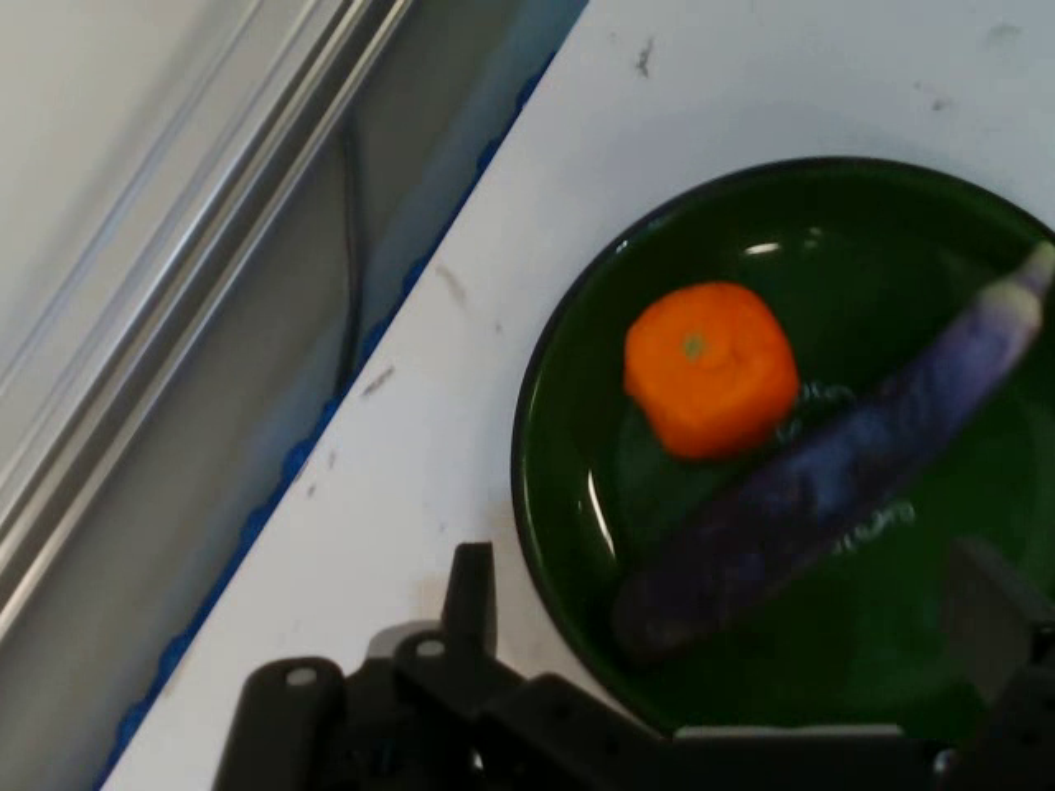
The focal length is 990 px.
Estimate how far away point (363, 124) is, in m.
0.653
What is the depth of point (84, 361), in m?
0.471
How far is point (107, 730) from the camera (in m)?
0.717
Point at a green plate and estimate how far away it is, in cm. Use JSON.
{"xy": [889, 248], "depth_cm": 38.4}
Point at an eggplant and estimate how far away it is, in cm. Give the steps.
Pixel: (825, 478)
Edge pixels: (821, 426), (881, 504)
Size in pixels = sqrt((881 - 821)^2 + (504 - 426)^2) = 98 px
True size: about 3.3 cm
Distance = focal length * true size / size in pixels = 990 * 3.3 / 98 = 33.3 cm
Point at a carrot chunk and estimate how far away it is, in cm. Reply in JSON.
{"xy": [711, 366], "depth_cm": 35.0}
